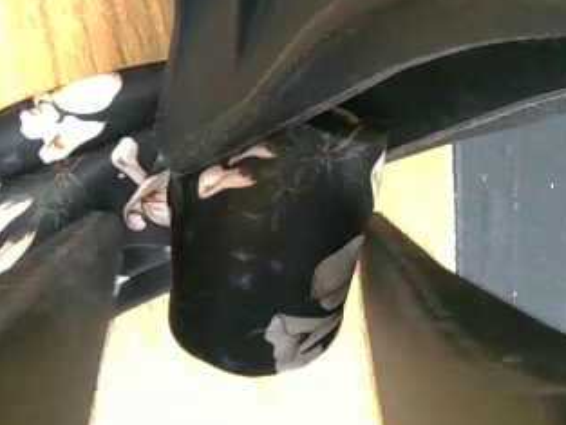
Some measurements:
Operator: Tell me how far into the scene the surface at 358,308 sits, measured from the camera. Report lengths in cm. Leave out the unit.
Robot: 19.3
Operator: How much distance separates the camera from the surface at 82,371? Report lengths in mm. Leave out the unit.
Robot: 125
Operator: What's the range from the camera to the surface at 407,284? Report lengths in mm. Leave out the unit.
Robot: 103
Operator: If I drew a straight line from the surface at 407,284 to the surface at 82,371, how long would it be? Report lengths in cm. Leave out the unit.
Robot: 6.0
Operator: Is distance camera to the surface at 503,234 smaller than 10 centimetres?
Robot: Nope.
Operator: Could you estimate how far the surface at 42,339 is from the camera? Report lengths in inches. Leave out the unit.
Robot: 4.1
